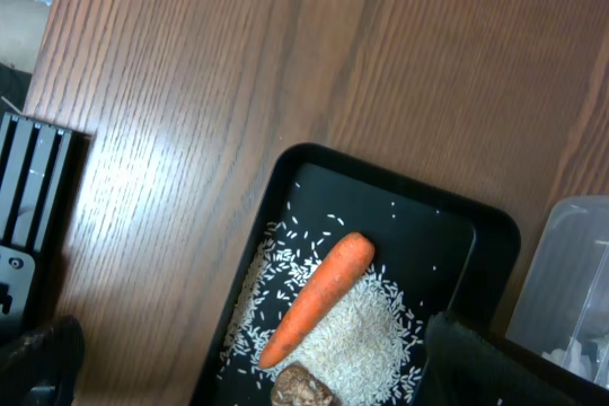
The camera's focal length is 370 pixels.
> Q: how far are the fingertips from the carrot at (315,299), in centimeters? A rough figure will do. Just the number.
20
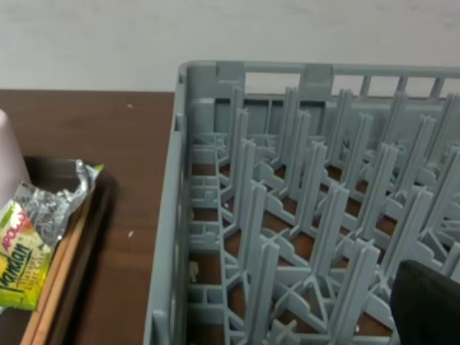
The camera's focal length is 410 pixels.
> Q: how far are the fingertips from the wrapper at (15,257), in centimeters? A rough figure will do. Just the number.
24
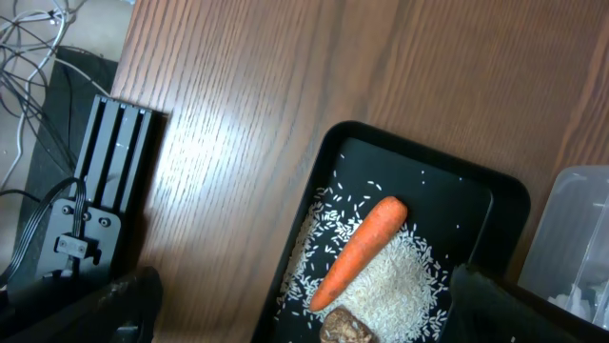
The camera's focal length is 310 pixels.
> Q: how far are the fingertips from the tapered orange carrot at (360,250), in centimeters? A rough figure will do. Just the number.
20
